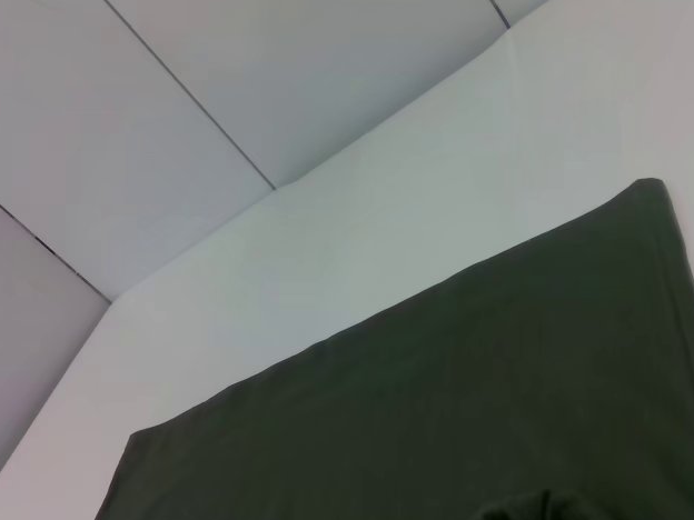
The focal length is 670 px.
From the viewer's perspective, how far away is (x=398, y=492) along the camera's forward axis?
1.232ft

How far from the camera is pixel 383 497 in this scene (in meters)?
0.381

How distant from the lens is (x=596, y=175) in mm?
476

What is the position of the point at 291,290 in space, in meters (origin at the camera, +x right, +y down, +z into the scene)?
(-0.058, 0.032, 0.705)

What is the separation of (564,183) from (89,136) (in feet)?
2.497

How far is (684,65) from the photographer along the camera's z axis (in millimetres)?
508

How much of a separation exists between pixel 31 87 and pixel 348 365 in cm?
72.4

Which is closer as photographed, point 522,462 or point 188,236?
point 522,462

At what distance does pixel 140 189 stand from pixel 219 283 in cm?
27.3

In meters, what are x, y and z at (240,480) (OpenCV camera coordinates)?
(-0.078, 0.162, 0.497)

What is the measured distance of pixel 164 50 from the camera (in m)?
0.918

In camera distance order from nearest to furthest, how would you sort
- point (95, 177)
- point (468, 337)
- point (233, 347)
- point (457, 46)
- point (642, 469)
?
point (642, 469) < point (468, 337) < point (233, 347) < point (457, 46) < point (95, 177)

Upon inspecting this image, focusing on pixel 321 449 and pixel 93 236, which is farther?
pixel 93 236

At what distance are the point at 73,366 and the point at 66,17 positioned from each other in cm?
52.8

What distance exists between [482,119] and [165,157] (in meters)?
0.525

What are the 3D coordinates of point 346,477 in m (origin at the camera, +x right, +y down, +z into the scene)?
(0.000, 0.134, 0.417)

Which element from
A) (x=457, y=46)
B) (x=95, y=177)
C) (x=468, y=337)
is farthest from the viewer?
(x=95, y=177)

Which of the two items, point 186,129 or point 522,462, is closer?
point 522,462

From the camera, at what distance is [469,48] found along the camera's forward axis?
2.854 ft

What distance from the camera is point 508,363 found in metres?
0.391

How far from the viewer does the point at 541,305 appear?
1.345 feet

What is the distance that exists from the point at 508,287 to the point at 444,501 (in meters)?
0.156

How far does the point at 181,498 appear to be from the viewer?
53.9 cm
